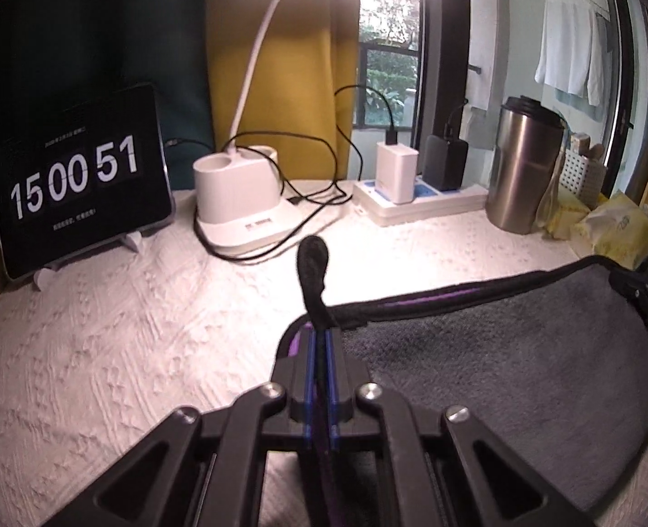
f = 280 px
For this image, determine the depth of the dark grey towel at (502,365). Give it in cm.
12 centimeters.
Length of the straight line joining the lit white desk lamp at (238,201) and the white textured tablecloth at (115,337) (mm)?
175 millimeters.
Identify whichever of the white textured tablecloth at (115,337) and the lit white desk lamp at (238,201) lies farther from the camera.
The lit white desk lamp.
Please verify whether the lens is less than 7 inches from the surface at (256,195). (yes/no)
No.
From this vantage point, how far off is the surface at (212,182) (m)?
0.25 meters.
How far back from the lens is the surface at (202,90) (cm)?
26 centimeters.
